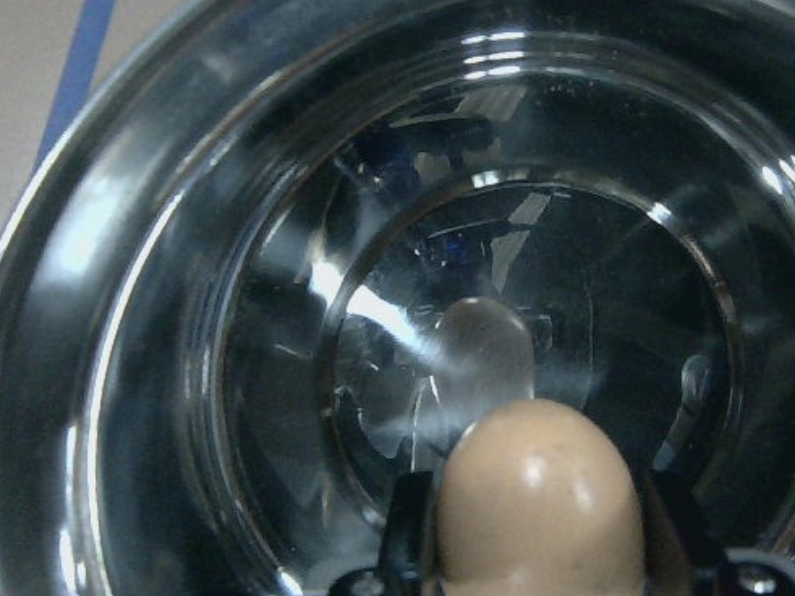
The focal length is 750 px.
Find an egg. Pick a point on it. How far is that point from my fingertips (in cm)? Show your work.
Where the fingertips would meet: at (536, 516), depth ≈ 16.0 cm
Egg: at (536, 507), depth ≈ 14.3 cm
Ahead = object depth − fingertip depth = 14.3 − 16.0 = -1.7 cm
Right of the fingertips ≈ -0.1 cm
Down from the fingertips ≈ -0.8 cm
Straight-line distance = √(ahead² + right² + down²) = √((-1.7)² + (-0.1)² + (-0.8)²) = 1.9 cm
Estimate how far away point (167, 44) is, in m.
0.135
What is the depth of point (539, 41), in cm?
19.1
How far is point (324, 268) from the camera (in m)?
0.220
